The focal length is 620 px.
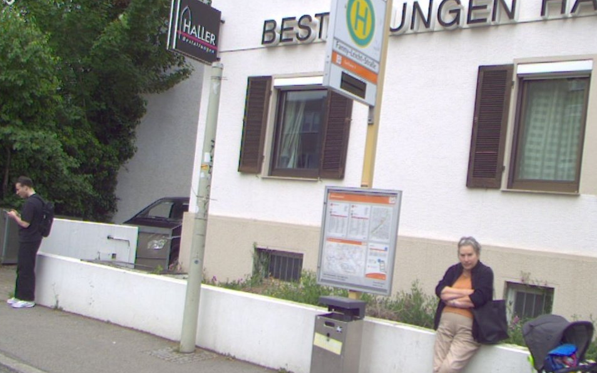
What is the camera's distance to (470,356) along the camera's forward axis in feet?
15.6

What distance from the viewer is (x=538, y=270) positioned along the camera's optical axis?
24.8ft

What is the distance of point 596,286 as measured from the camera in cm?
712

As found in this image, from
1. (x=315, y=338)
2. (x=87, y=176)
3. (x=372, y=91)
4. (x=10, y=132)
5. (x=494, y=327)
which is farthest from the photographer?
(x=87, y=176)

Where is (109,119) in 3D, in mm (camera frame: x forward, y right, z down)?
(16543, -4786, -1621)

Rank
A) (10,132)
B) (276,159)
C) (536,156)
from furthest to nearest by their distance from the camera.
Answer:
1. (10,132)
2. (276,159)
3. (536,156)

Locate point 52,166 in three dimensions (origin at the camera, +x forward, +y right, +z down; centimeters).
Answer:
(1425, -537, -38)

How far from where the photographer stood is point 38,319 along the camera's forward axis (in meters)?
7.88

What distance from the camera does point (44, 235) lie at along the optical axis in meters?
8.85

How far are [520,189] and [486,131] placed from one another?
0.90 meters

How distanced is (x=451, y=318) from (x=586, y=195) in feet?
11.5

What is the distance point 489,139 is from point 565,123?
1.05m

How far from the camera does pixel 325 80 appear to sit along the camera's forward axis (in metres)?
5.01

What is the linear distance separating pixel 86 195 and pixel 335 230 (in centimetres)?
1182

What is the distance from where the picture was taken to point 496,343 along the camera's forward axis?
4.87 metres

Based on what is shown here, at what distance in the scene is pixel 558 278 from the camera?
7419 mm

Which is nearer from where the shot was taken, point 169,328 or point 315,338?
point 315,338

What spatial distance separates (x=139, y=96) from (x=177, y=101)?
1.35 meters

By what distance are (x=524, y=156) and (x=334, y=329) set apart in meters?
4.52

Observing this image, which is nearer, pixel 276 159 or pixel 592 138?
pixel 592 138

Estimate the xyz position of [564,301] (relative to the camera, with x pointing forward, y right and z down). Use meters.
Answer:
(7.33, 3.32, 1.36)

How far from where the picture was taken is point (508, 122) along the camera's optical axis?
8.01 m

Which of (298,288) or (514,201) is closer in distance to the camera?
(514,201)
